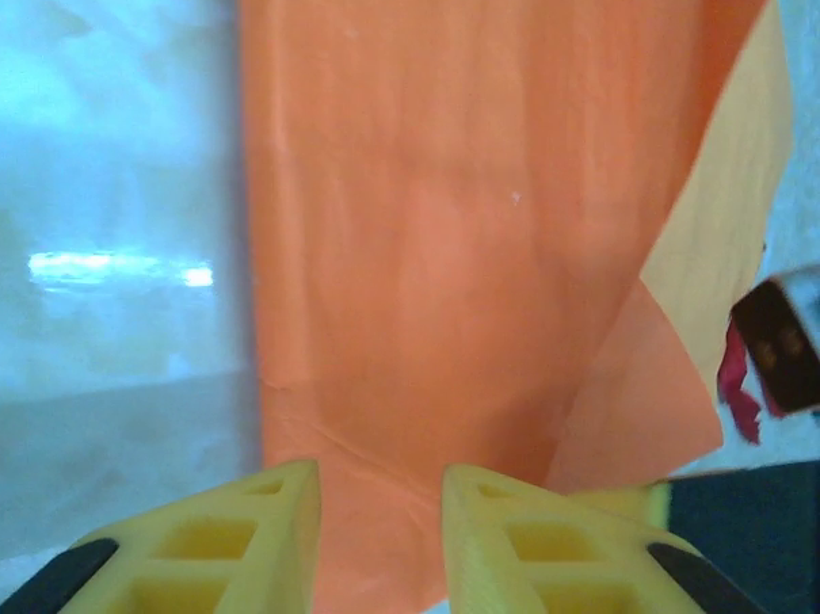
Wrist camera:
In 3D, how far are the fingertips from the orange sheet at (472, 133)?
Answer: approx. 145 mm
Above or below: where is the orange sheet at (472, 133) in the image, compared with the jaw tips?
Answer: above
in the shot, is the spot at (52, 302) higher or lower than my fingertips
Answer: higher
